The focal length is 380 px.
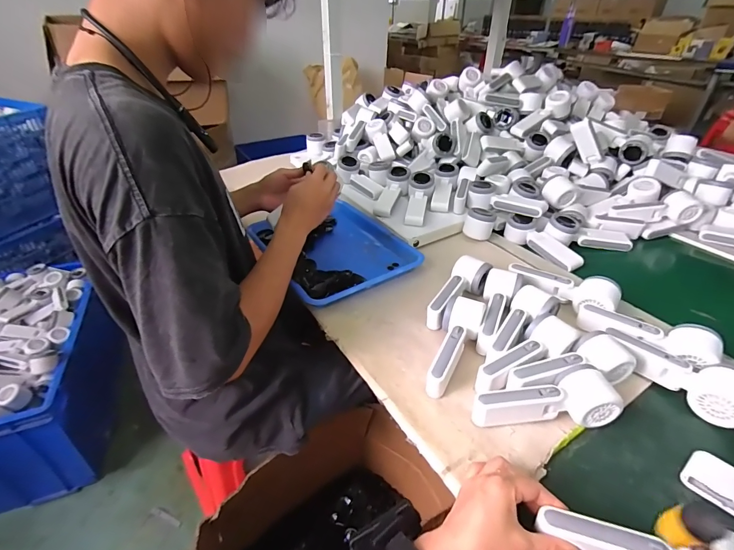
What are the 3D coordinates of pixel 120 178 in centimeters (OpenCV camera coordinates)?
(-23.6, -9.2, 35.5)

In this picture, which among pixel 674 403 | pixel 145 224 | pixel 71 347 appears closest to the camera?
pixel 145 224

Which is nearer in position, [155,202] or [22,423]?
[155,202]

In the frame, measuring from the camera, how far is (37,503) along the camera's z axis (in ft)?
3.42

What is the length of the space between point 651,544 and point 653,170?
2.680 ft

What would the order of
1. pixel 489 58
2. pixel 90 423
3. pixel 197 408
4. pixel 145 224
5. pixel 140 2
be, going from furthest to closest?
pixel 489 58 → pixel 90 423 → pixel 197 408 → pixel 140 2 → pixel 145 224

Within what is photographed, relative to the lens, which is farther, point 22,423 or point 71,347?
point 71,347

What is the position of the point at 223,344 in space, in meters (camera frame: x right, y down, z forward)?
(-0.164, 0.079, 0.432)

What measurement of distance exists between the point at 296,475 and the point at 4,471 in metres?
0.78

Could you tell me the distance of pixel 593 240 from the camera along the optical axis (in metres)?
0.79

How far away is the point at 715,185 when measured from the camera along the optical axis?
2.894ft

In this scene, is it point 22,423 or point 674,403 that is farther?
point 22,423

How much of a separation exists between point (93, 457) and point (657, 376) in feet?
4.92

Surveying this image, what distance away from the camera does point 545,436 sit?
0.46m

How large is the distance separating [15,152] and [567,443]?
80.08 inches

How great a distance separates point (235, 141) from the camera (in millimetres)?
2384

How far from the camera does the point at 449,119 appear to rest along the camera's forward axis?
1.01 metres

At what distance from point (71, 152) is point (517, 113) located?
3.239 ft

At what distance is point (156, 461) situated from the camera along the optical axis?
1.16 m

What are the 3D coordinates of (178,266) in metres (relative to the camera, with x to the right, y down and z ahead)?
(-0.199, -0.009, 0.394)

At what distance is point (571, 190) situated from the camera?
0.81 m

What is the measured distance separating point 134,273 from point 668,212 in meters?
0.98

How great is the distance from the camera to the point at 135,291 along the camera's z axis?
0.41 metres
